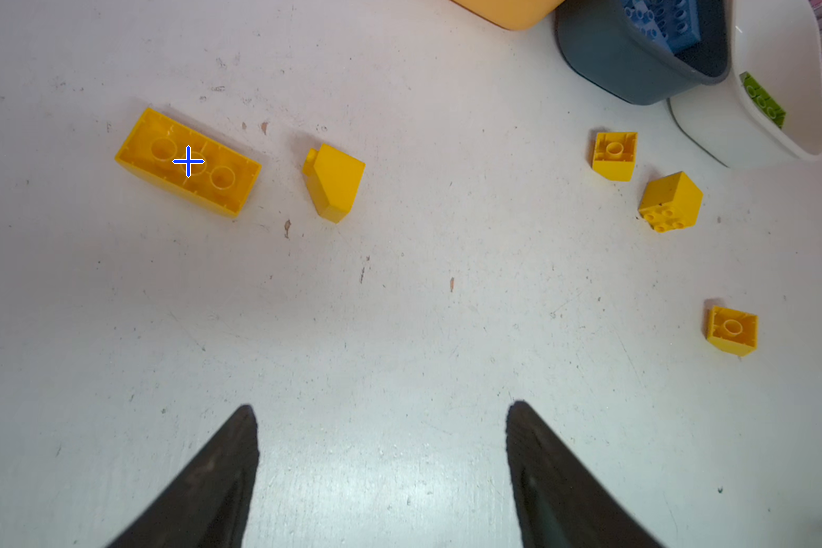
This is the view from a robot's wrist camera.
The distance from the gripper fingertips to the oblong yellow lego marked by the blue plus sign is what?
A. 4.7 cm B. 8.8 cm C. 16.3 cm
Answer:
C. 16.3 cm
